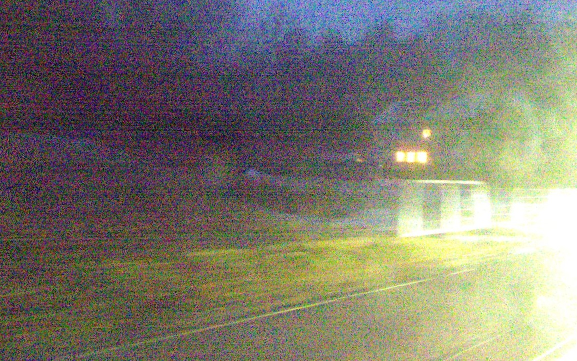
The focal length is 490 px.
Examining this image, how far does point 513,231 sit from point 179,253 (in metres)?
8.15

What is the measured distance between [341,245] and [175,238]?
2460 millimetres

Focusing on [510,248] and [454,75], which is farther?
[454,75]

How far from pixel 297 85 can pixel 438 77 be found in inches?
457

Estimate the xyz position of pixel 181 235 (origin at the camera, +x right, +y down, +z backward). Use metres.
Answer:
(-1.38, 0.68, -6.32)

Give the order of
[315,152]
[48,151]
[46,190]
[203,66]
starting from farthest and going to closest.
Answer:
[315,152]
[48,151]
[46,190]
[203,66]

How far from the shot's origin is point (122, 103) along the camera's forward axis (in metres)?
17.4

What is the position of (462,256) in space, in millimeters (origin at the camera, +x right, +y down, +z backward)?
(2915, 1220, -8594)

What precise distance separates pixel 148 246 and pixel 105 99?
15082 mm

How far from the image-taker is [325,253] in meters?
6.81

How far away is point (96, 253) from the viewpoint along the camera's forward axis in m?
5.62

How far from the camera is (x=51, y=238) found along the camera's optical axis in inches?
226

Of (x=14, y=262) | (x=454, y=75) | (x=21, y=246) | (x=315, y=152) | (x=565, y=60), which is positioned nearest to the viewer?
(x=14, y=262)

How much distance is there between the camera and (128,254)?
568 centimetres

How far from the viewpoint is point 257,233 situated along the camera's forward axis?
26.4 ft

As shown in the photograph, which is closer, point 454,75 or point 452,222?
point 452,222

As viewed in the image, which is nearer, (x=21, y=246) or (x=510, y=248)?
(x=21, y=246)

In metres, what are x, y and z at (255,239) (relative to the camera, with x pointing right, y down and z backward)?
(-0.52, 0.86, -7.58)

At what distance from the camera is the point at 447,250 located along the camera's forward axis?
28.0 ft

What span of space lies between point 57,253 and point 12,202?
263 centimetres

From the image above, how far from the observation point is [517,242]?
10.4m

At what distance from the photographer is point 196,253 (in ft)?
20.2

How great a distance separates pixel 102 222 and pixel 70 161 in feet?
16.1
